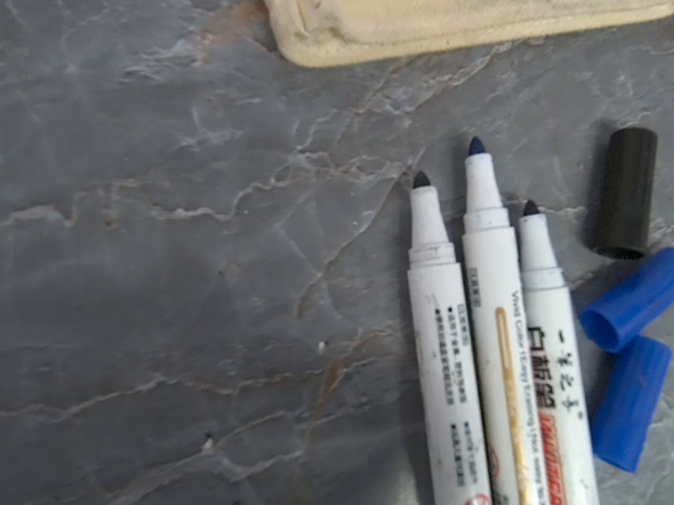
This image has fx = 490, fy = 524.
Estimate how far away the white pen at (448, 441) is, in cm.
12.2
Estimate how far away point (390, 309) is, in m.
0.13
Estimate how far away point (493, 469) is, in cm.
12.8
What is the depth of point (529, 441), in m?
0.12
